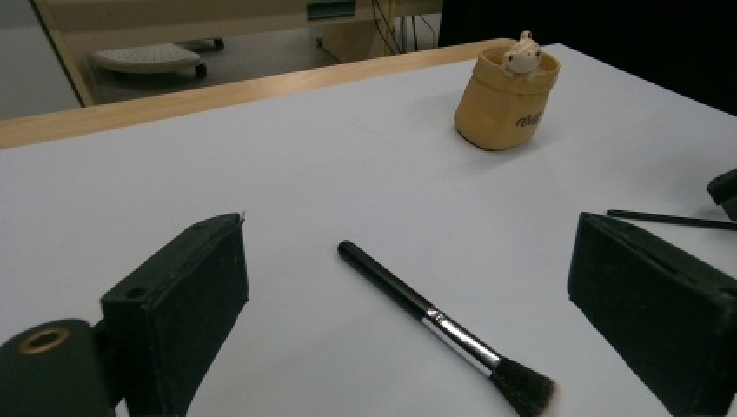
What's the camera's distance to the spot at (454,212)?
[a] 29.5 cm
[b] 14.6 cm
[a]
camera to the spot at (287,259) distance pls
[a] 52.5 cm
[b] 24.7 cm
[b]
What's the distance from my viewpoint to the spot at (171,337)?
[a] 6.4 cm
[b] 4.4 cm
[a]
Compute the depth of the spot at (532,211) in camera coordinates.
[a] 30.4 cm
[b] 20.5 cm
[c] 13.8 cm
[d] 45.0 cm
[a]
